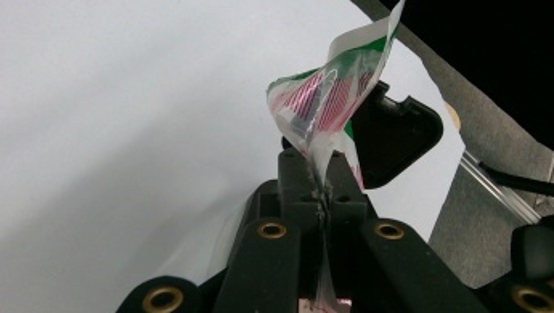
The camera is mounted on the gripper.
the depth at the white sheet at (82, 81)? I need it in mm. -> About 285 mm
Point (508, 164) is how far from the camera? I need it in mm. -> About 1380 mm
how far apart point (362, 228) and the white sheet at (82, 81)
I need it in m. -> About 0.287 m
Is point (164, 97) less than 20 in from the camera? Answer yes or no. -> Yes
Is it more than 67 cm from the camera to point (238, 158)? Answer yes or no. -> No
